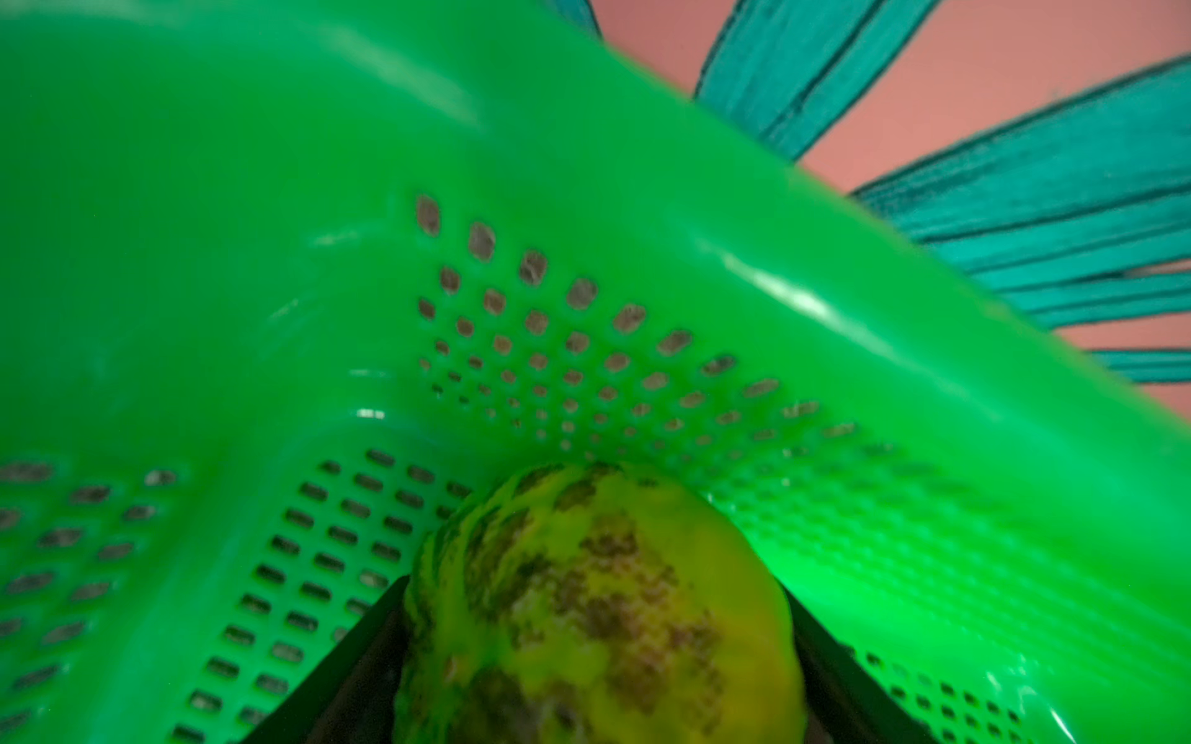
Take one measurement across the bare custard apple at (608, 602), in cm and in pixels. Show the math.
Physical size ≈ 6.8 cm
Endpoints: (404, 602), (786, 602)
Size in pixels = 786 − 404 = 382 px
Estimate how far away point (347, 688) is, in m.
0.065
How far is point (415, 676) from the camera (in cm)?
6.7
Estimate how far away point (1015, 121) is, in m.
0.101
